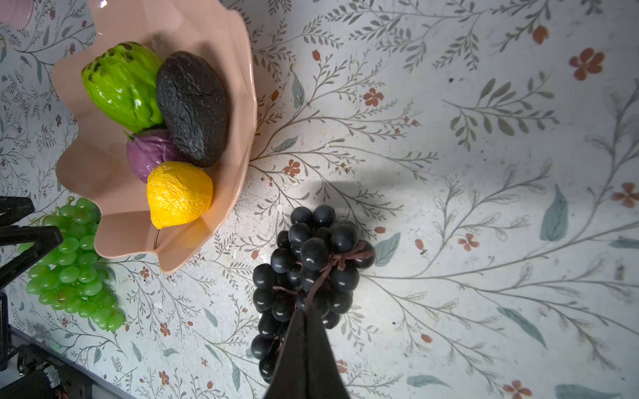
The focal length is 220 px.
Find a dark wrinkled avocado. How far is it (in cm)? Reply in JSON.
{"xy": [191, 92], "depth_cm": 18.3}
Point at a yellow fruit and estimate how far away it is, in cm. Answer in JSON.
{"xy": [178, 186], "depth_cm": 18.1}
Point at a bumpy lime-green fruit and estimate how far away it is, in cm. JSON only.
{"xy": [118, 78], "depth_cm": 18.7}
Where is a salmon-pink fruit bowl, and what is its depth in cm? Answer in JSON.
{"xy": [196, 27], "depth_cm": 20.7}
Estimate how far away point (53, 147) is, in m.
0.362
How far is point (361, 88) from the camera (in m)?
0.188
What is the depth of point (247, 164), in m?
0.152
